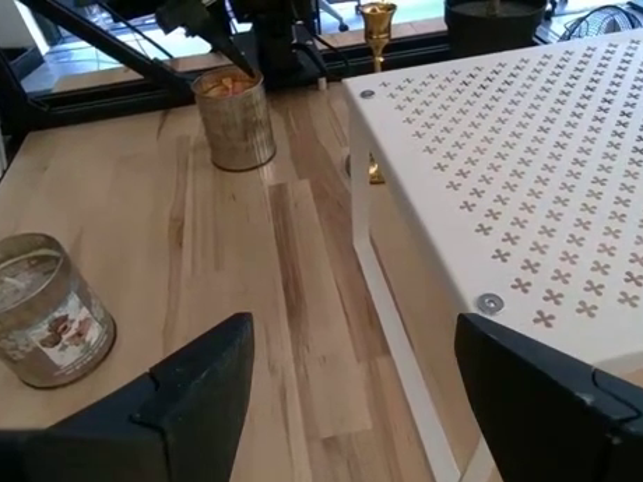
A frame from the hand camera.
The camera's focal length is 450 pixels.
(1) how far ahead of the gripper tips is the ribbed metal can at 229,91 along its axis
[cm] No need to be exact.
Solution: 41 cm
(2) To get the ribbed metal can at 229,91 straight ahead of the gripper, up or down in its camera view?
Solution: Up
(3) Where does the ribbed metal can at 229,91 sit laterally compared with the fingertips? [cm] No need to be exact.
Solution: 11 cm left
